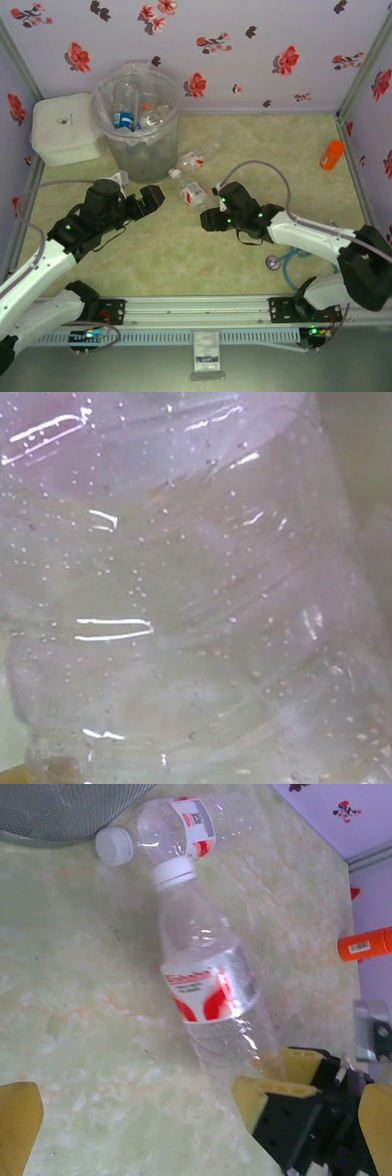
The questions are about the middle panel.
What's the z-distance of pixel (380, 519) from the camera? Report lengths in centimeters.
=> 17 cm
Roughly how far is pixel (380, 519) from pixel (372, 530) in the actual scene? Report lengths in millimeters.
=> 4 mm
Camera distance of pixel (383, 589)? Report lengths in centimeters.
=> 16 cm
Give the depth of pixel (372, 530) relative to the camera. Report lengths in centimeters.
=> 17 cm
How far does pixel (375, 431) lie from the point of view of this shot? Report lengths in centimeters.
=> 17 cm
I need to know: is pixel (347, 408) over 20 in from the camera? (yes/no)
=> no
